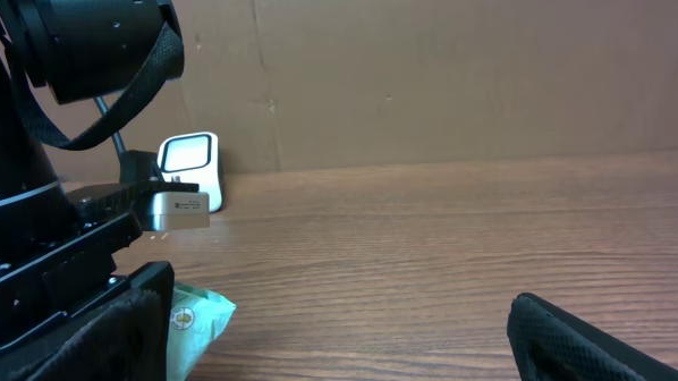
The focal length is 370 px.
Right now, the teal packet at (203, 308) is 14.1 cm from the gripper tips.
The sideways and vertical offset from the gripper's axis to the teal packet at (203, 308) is 7.5 cm left and 8.4 cm down.
